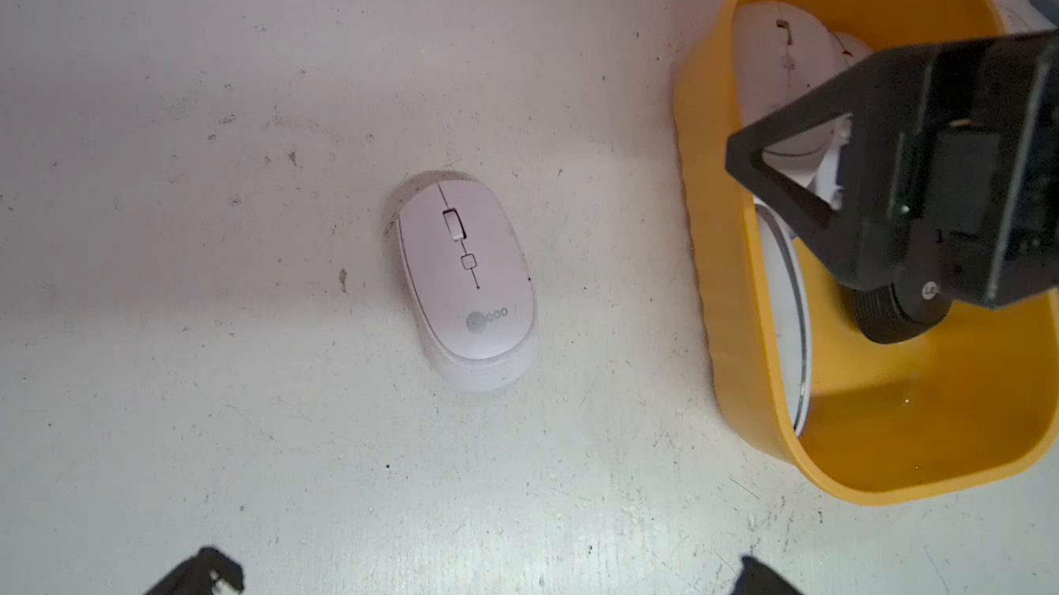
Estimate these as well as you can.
### How far does the white mouse at [460, 249] extend at its longest? Measure in centimeters.
9.9 cm

### Jaw opening for the white mouse at [460, 249]? Measure in centimeters.
5.6 cm

### Depth of the white mouse at [460, 249] from the viewer? Measure in centimeters.
25.3 cm

